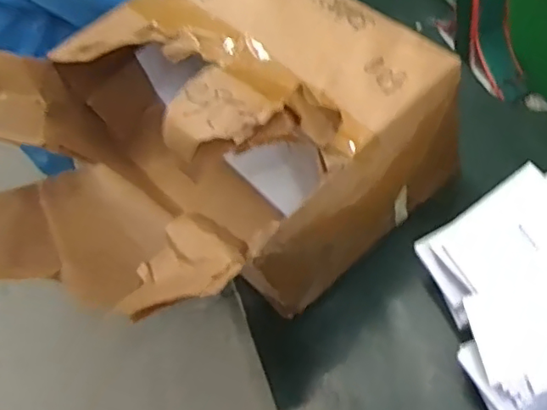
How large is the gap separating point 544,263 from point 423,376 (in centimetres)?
15.5

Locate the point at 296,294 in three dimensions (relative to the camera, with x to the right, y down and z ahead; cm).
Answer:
(2.2, 7.8, 50.9)

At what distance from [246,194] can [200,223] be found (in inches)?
8.44

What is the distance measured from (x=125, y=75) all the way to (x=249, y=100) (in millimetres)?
252

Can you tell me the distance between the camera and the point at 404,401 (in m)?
0.508

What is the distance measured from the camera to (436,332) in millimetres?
524

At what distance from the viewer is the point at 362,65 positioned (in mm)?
495

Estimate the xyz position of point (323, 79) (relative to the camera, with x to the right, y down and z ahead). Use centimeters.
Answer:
(4.4, -11.0, 49.7)

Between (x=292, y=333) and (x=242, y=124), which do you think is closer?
(x=242, y=124)

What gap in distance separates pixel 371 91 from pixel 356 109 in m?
0.026

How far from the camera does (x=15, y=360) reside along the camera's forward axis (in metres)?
1.491

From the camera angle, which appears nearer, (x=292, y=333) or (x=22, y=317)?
(x=292, y=333)

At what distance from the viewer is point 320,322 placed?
1.812ft

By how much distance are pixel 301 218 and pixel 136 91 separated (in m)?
0.343

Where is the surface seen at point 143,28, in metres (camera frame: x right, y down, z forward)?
(-0.128, -0.180, 0.604)

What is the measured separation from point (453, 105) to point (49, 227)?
15.92 inches

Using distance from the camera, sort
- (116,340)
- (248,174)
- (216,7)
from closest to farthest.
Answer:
(216,7) → (248,174) → (116,340)

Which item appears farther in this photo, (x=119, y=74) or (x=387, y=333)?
(x=119, y=74)

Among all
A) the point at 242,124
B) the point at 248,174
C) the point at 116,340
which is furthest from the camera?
the point at 116,340

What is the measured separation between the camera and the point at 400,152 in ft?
1.599

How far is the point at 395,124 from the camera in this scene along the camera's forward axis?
462 millimetres

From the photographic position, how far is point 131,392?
1.370 metres

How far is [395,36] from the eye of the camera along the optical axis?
50.8cm
